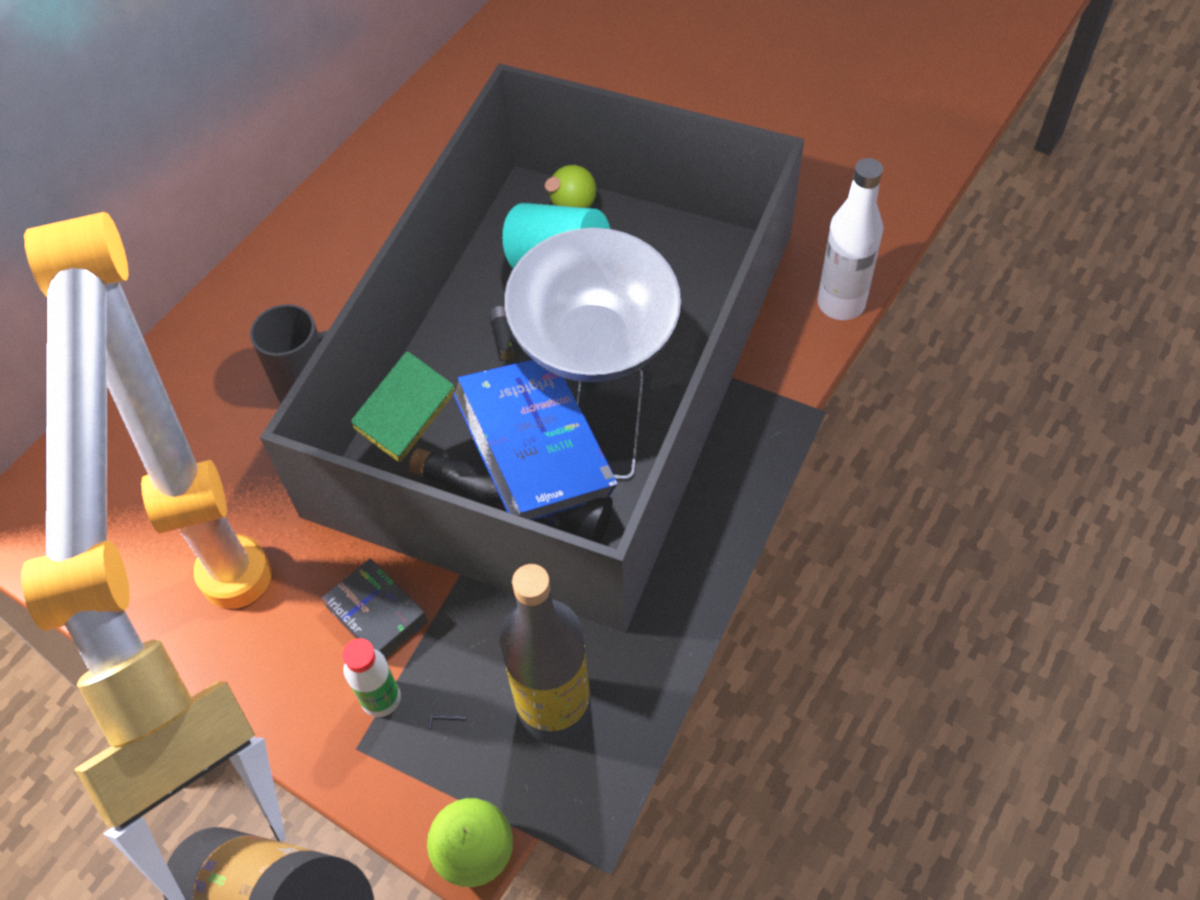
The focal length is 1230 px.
**Check if the sponge at pixel (403,406) is closer to camera than the bottle at pixel (545,661).**
No

**How far is the box at pixel (375,608) from me, looking through this camera?**
132 cm

**What depth would a depth sensor at the camera report for the point at (431,546)?**
133 cm

**Between the box at pixel (375,608) and the bottle at pixel (545,661), how far is it?**
30 cm

**I'm trying to figure out if the point at (478,354) or the point at (405,419) is closer to the camera. Which?**
The point at (405,419)

